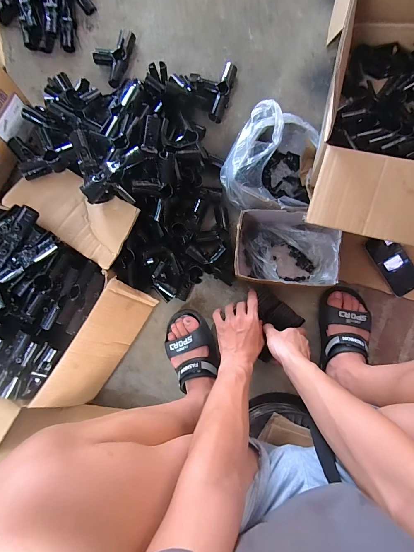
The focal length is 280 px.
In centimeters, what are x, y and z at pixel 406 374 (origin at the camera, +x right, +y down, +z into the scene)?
(29.6, 14.6, 41.7)

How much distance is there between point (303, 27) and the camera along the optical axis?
706mm

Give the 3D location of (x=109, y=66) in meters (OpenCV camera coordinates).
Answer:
(-0.245, -0.528, 0.716)

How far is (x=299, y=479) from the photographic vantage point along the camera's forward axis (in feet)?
1.293

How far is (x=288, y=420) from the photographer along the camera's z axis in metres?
0.542

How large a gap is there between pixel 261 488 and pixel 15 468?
0.306 m

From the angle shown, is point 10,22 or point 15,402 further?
point 10,22

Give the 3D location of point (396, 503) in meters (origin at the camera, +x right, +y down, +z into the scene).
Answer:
(0.191, 0.229, 0.280)

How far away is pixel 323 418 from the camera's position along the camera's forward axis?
0.390 metres

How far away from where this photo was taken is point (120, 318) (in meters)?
0.595

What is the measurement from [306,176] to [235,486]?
593 mm

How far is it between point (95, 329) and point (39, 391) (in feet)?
0.504

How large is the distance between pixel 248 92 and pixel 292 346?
61.3cm

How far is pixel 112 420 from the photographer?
0.372 meters

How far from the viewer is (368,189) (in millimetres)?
480

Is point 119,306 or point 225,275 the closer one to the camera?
point 119,306

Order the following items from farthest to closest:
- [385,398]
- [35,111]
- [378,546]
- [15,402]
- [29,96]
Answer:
1. [29,96]
2. [35,111]
3. [15,402]
4. [385,398]
5. [378,546]

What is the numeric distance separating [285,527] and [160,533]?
0.136 meters

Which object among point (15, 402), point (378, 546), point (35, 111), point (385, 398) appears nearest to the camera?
point (378, 546)

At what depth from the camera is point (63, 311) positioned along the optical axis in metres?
0.541

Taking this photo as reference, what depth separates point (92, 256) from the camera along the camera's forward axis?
559 mm

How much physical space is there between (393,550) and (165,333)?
50.7 cm

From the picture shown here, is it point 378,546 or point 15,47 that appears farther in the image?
point 15,47
